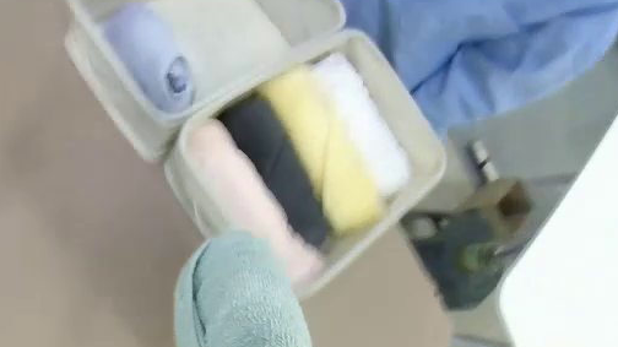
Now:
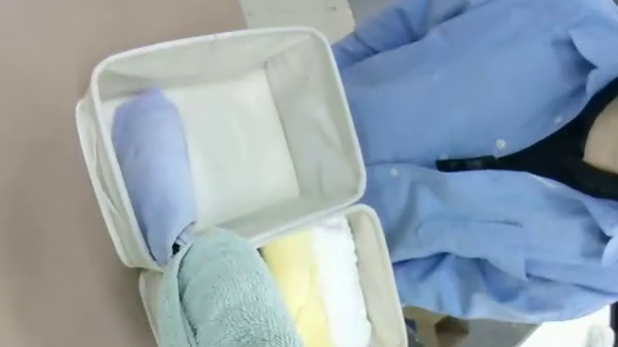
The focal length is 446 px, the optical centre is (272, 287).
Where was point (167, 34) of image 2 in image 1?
out of view
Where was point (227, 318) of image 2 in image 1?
moved
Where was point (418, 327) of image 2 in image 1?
[481, 211]
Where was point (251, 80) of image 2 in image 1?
out of view
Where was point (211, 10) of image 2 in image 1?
out of view
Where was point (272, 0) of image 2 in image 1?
out of view
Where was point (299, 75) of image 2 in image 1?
out of view
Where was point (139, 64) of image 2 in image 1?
out of view
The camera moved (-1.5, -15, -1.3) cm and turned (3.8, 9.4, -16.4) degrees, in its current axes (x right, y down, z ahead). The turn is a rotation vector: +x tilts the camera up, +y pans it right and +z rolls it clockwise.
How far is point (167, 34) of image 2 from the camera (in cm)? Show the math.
Match in image 1: out of view, so can't triangulate
Depth by eye ≈ 51.1 cm
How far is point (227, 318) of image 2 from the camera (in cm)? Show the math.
Match in image 1: it moved, so can't triangulate
Depth by eye ≈ 16.9 cm
